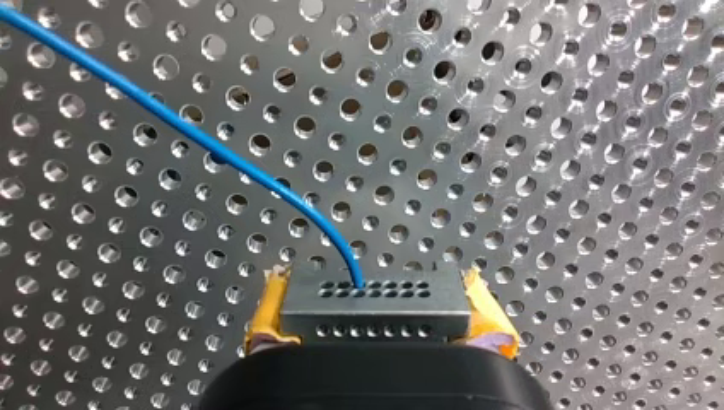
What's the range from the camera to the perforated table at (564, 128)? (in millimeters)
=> 223 mm
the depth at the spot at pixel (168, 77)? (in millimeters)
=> 199 mm
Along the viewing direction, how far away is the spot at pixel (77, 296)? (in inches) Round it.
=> 9 in
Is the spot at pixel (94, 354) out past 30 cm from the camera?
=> no
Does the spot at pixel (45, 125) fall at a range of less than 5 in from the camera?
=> no
